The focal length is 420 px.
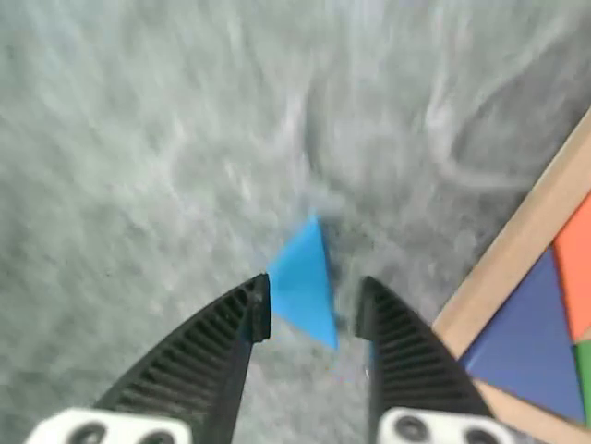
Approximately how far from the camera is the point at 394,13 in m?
0.12

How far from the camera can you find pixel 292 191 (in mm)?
133

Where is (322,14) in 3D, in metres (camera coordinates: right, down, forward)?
(0.009, -0.057, 0.119)

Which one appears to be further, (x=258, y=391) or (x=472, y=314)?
(x=258, y=391)

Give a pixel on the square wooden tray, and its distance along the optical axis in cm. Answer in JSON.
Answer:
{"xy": [517, 268], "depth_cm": 12.8}

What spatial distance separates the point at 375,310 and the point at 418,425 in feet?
0.12

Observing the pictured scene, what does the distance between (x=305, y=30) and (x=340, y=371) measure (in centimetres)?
11.4

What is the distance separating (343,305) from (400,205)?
0.04 meters

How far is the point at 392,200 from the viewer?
13.2 centimetres

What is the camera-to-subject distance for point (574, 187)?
4.73 inches

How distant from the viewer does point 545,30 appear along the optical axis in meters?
0.12

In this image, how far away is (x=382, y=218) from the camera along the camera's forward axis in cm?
13.4

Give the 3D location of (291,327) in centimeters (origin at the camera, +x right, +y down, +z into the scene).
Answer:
(0.0, 3.9, 14.7)

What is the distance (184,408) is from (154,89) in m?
0.09

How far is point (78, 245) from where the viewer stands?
14.3 cm

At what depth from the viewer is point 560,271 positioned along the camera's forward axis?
0.13 metres
